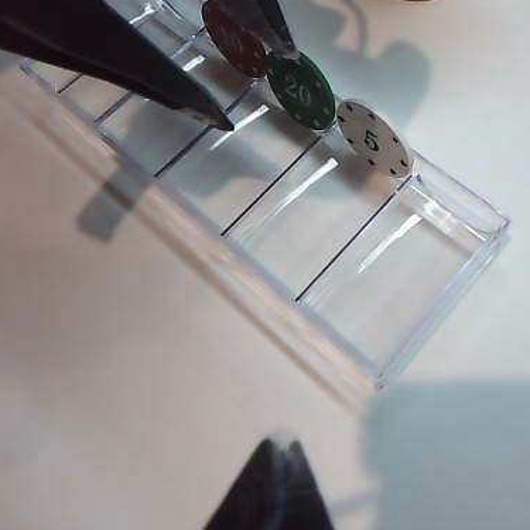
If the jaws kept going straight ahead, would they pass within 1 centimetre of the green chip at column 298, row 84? no
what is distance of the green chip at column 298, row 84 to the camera 26.4 centimetres
